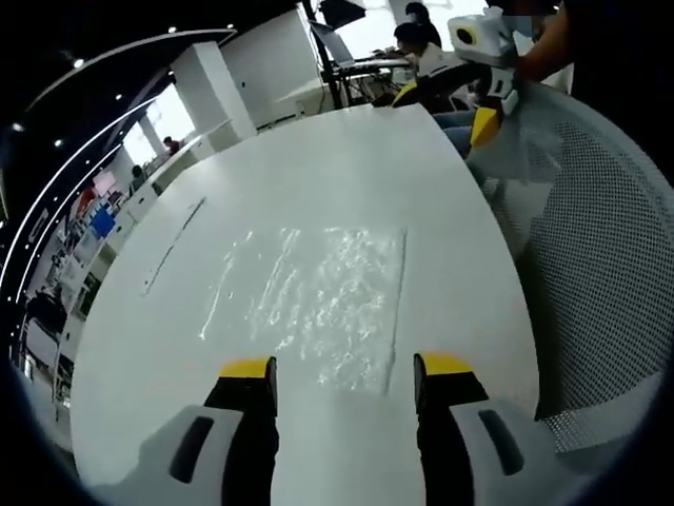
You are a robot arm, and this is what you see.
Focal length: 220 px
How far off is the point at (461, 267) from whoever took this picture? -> 18.8 cm
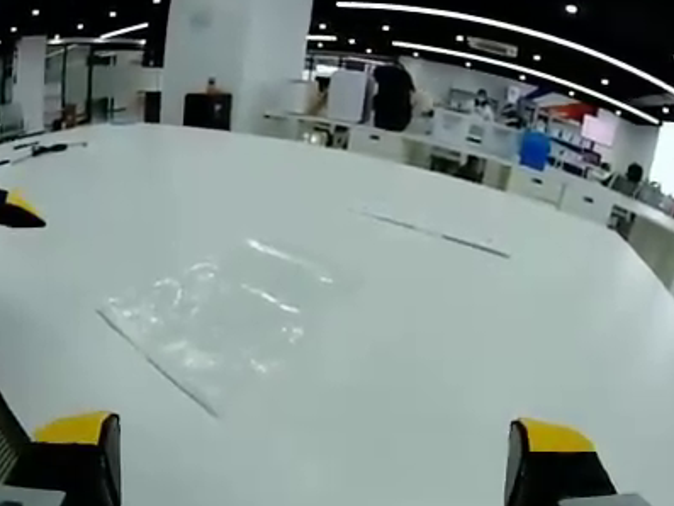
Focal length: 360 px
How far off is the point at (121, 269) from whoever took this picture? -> 35.0 cm
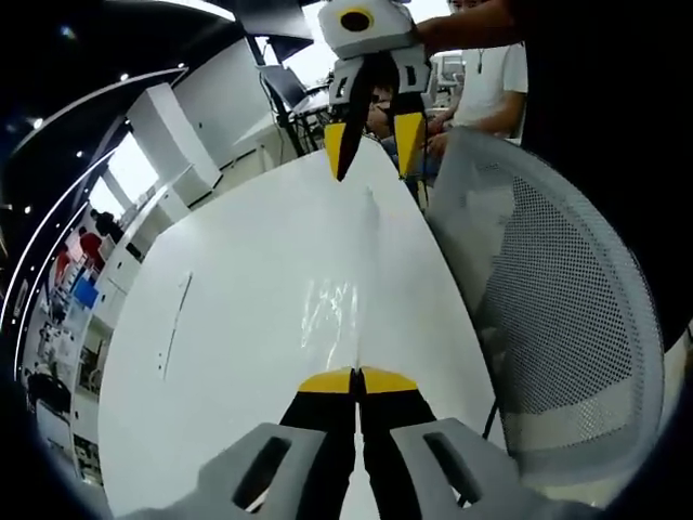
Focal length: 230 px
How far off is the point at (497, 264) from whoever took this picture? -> 24.3 cm
